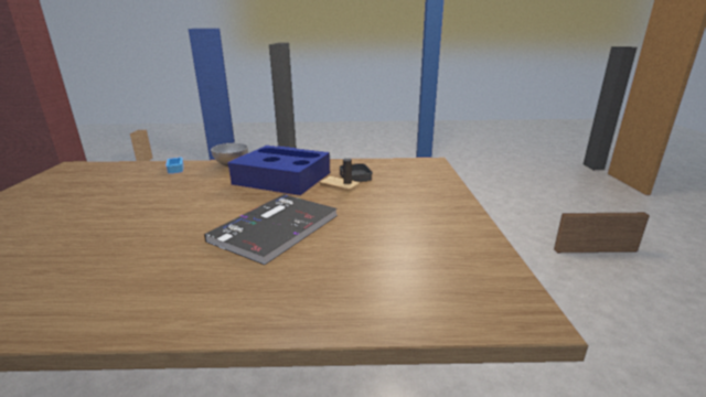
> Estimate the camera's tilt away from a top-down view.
66 deg
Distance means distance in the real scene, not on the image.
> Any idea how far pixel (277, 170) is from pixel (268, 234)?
0.235 m
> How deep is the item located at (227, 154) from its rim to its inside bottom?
0.048 m
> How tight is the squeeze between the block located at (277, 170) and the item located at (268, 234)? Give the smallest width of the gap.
0.037 m
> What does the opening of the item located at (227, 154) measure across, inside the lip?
0.094 m
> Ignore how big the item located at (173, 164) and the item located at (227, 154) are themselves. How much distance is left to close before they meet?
0.082 m
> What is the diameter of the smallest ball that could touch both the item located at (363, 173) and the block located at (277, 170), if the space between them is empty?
0.023 m
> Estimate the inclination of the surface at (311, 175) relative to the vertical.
0 deg
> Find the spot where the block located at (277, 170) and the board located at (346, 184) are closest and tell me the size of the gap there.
0.013 m
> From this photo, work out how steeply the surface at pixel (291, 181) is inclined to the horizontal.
90 deg
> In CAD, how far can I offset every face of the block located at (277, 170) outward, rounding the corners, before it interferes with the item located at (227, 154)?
0.045 m
